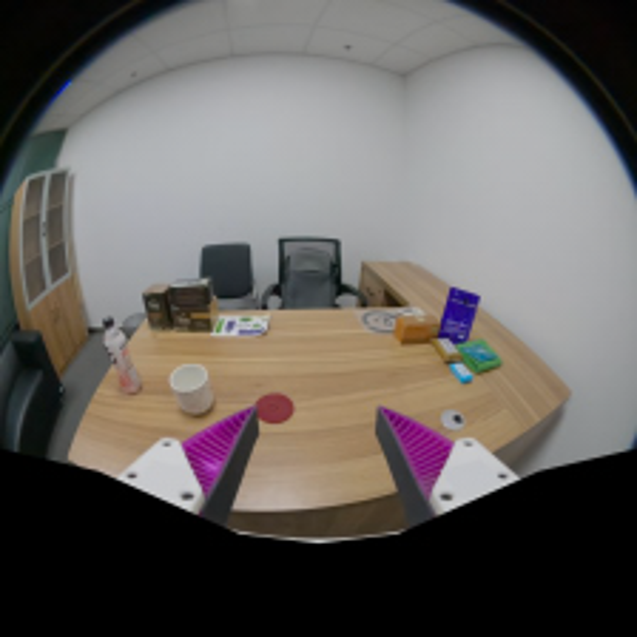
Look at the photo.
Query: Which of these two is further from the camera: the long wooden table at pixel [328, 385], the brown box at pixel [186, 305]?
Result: The brown box.
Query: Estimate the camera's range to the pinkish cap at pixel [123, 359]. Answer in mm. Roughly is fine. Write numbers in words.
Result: Four hundred forty-seven millimetres.
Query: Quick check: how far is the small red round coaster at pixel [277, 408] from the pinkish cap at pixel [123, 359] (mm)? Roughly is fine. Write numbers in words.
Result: Three hundred ninety-four millimetres.
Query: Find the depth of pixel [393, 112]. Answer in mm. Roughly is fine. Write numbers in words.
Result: One thousand five hundred nine millimetres.
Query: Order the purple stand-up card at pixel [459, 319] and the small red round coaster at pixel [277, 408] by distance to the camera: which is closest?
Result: The small red round coaster.
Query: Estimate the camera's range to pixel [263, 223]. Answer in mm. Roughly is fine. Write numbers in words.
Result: One thousand eight hundred seventeen millimetres.
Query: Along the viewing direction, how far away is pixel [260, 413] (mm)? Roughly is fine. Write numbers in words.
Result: Five hundred seven millimetres.
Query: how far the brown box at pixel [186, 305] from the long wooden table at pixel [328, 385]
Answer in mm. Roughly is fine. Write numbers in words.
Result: Five hundred nineteen millimetres.
